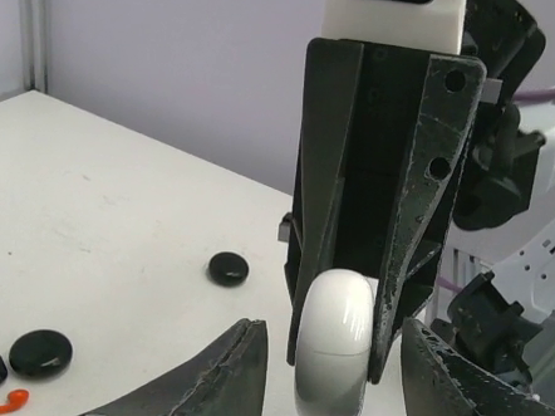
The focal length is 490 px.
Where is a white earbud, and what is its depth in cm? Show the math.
Position in the image: (333, 350)
Endpoints: (296, 346), (368, 354)
Size in the image = sqrt((368 - 296)**2 + (354 - 346)**2) = 72 px
Real size ~ 2.0 cm
Depth = focal length * real size / size in the image = 490 * 2.0 / 72 = 13.6 cm
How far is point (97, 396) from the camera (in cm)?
43.5
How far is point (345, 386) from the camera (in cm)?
13.1
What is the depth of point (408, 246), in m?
0.173
